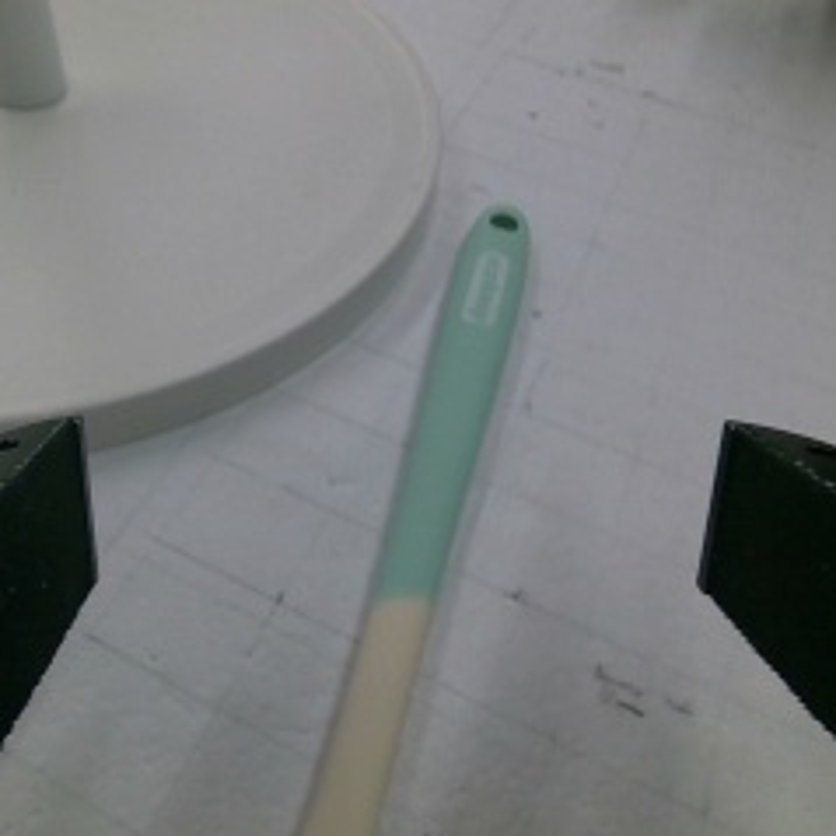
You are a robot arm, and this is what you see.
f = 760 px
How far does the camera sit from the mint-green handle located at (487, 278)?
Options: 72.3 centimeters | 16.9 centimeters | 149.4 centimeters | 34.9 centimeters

16.9 centimeters

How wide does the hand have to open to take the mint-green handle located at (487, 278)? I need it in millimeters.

14 millimeters

